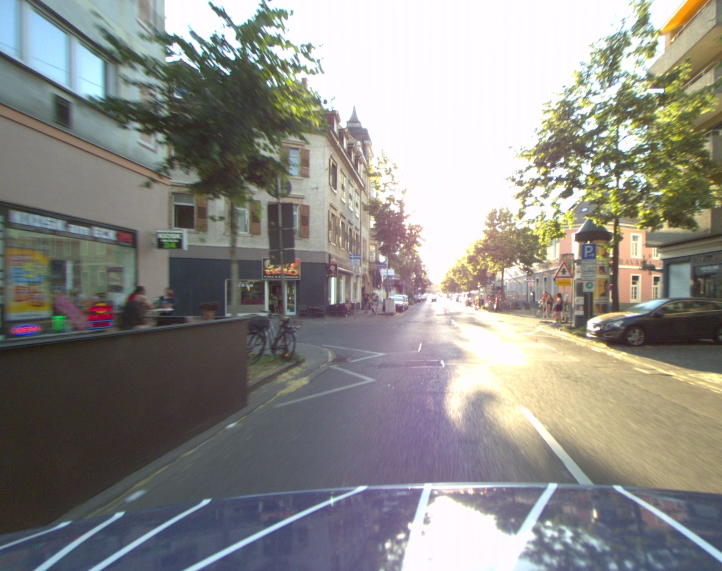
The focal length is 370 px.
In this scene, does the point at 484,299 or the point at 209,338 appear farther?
the point at 484,299

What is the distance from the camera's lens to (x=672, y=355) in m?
8.81

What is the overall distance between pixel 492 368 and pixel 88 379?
22.9 feet

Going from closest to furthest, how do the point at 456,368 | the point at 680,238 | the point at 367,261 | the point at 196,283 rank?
the point at 456,368 < the point at 680,238 < the point at 196,283 < the point at 367,261

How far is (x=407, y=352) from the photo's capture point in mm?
10820

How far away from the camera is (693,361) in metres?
7.79

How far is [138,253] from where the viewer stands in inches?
393

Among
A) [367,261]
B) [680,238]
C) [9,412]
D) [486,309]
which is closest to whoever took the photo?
[9,412]

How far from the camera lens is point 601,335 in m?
10.2

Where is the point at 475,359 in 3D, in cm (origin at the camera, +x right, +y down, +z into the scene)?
(298, 191, 903)

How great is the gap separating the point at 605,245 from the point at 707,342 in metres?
6.58

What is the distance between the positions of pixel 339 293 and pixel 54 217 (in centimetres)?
2075

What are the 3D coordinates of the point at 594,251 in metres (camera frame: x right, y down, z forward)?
(8.71, -1.30, 12.41)

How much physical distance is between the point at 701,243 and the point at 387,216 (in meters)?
20.8

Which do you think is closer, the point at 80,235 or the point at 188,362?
the point at 188,362

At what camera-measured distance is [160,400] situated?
3.99 meters

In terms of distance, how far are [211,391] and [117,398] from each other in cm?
130

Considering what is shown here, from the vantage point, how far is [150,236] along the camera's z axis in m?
10.3

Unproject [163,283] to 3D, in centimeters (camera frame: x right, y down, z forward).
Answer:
(-494, -3, 1076)

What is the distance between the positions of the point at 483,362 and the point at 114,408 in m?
7.39

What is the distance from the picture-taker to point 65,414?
3.09 meters

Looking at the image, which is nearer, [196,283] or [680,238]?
[680,238]

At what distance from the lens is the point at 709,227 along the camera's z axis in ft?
42.3
